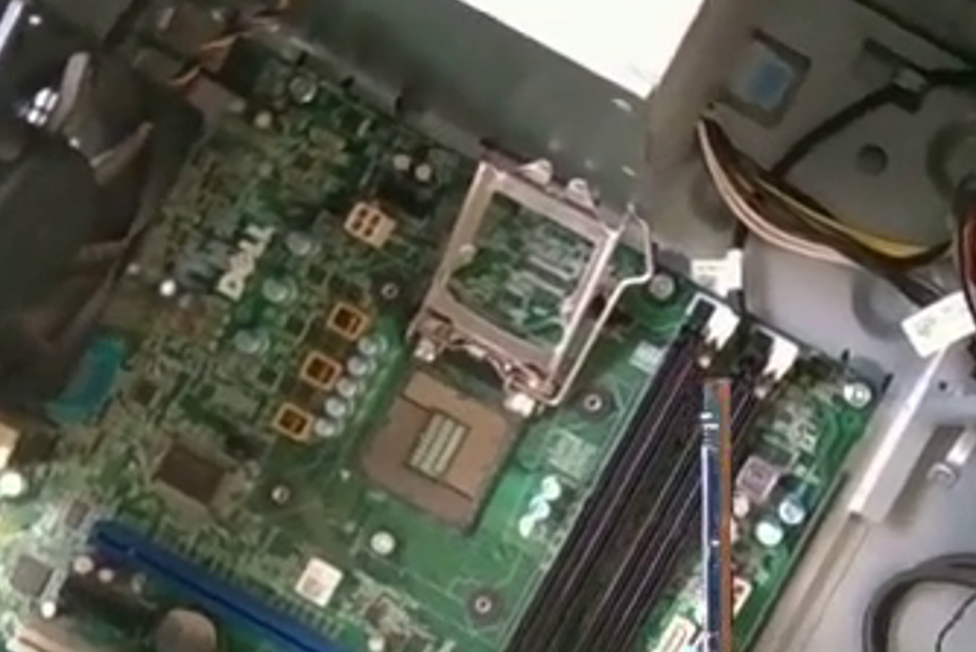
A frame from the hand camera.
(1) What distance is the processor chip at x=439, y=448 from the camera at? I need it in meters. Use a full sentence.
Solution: Seen from the camera, the processor chip at x=439, y=448 lies at a depth of 0.375 m.
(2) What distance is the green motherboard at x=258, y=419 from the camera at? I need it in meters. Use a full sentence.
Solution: Seen from the camera, the green motherboard at x=258, y=419 lies at a depth of 0.376 m.
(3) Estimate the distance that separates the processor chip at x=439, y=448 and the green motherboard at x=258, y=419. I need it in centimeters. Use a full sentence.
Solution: The processor chip at x=439, y=448 and the green motherboard at x=258, y=419 sit about 6.0 cm from each other.
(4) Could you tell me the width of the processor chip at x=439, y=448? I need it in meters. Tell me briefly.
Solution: In reality, the processor chip at x=439, y=448 is 0.041 m wide.
